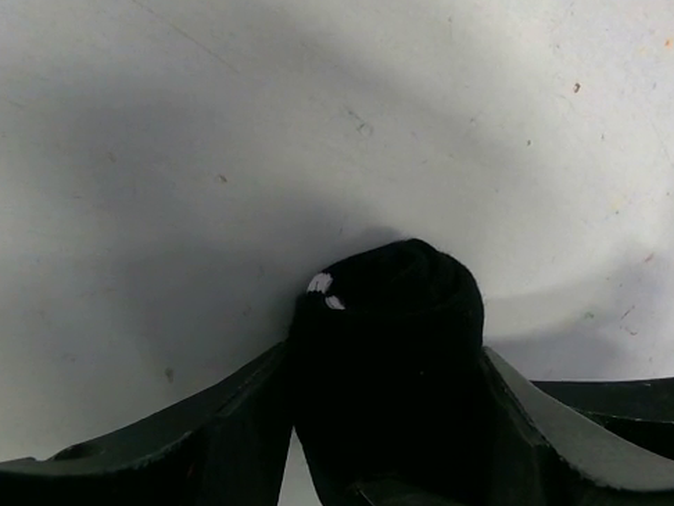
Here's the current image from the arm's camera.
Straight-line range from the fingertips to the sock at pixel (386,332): 1.6 cm.
